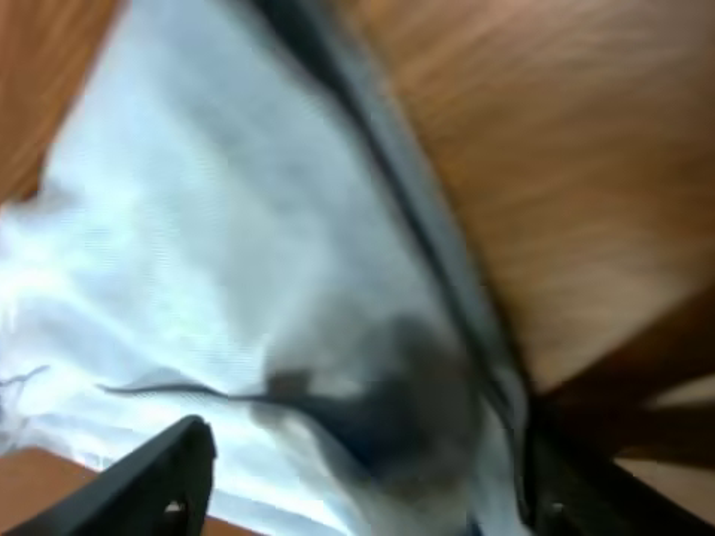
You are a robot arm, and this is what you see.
How much more forward travel do the fingers need to be level with the cloth at (200, 283), in centimetres? No need to be exact. Just the number. -> 4
State the lateral offset of the cloth at (200, 283) with respect to the gripper tips. [centimetres] No need to be exact. -> left 4
Which way, up or down in its own camera frame, should the end effector shift to point directly at the cloth at (200, 283)? -> up
